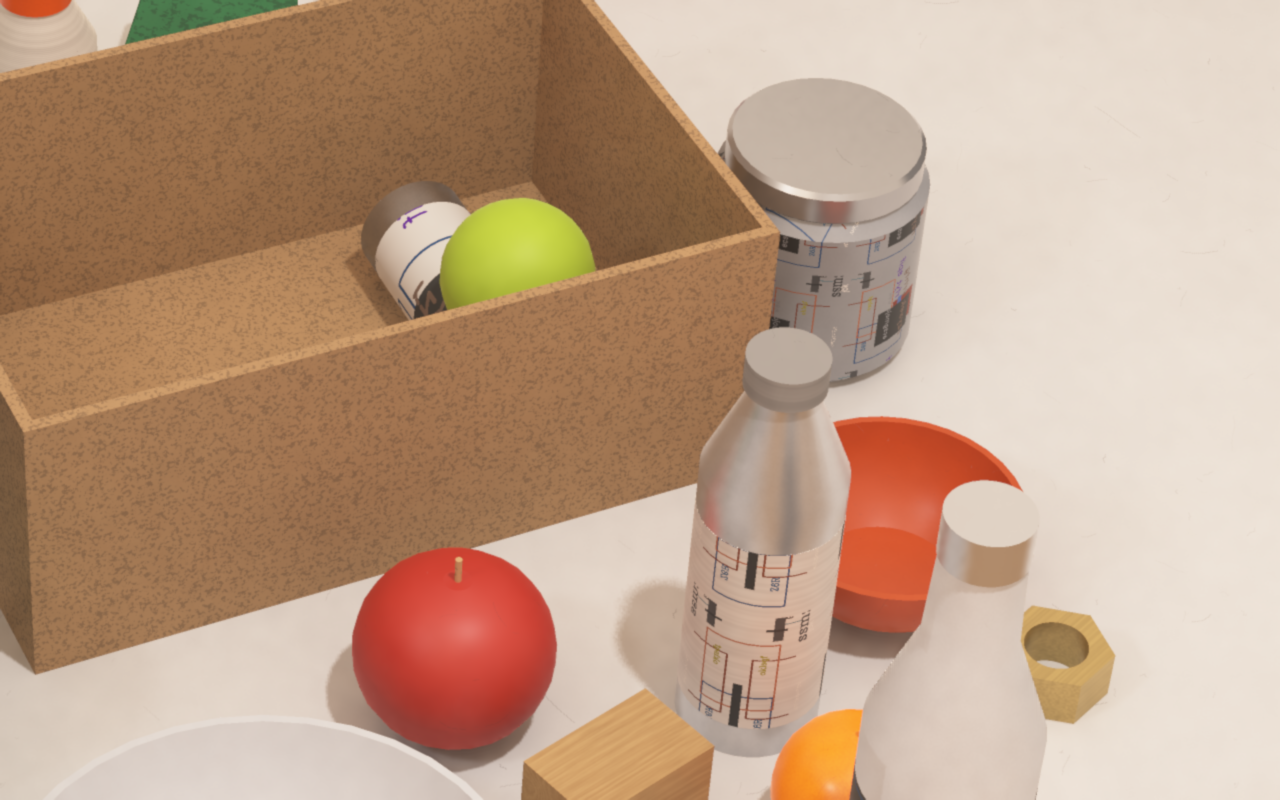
* **estimated depth of the jar at pixel column 837, row 210:** 5.0 feet.
* **the bottle at pixel column 764, row 553 depth:** 4.5 feet.
* **farther of the point at column 309, row 791 and the point at column 267, row 123:** The point at column 267, row 123.
* **viewer distance to the point at column 713, row 140:** 5.6 feet.
* **d(the jar at pixel column 837, row 210, the bottle at pixel column 764, row 553):** 0.7 feet.
* **camera range to the nut at pixel column 1072, row 651:** 4.9 feet.
